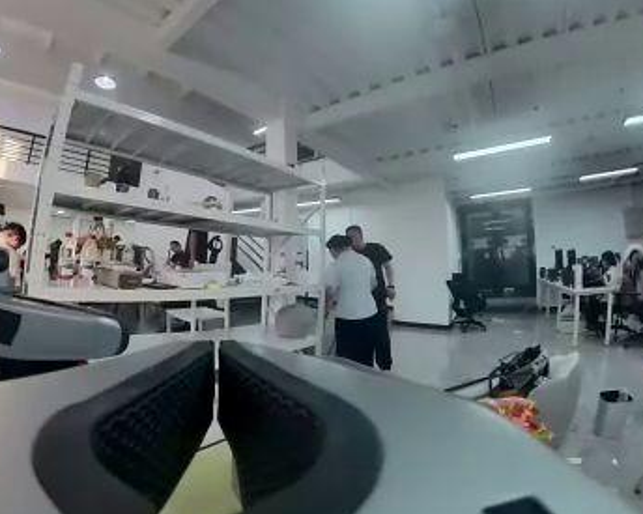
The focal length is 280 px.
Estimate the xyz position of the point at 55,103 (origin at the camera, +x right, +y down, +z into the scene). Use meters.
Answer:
(-6.340, -3.697, 4.112)

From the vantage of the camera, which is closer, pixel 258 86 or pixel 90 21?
pixel 90 21

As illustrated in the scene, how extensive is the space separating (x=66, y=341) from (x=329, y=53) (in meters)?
2.744

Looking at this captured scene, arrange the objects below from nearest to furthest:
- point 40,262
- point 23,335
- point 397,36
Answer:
point 23,335, point 40,262, point 397,36

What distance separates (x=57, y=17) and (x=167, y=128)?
4.510ft

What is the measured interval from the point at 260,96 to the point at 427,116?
2.145m

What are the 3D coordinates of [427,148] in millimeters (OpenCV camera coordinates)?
(1773, -1654, 4488)

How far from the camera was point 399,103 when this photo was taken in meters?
2.755

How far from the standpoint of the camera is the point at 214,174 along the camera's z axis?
2.075 meters

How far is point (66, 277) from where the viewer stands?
82.7cm

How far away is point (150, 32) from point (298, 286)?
2.310 m

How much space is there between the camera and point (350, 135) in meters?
3.915

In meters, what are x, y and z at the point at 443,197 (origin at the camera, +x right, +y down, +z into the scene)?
(2.435, -1.085, 5.637)

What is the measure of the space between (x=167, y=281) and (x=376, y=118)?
125.92 inches

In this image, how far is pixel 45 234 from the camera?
71.5cm

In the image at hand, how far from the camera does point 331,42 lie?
201.3 centimetres

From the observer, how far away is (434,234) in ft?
18.828

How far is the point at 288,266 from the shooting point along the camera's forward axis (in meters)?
2.246

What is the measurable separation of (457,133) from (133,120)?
4.210 m

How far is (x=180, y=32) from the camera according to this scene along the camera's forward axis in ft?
4.569

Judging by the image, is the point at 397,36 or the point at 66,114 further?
the point at 397,36

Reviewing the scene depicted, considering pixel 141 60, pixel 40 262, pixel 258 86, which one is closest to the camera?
pixel 40 262

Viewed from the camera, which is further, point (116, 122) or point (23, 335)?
point (116, 122)
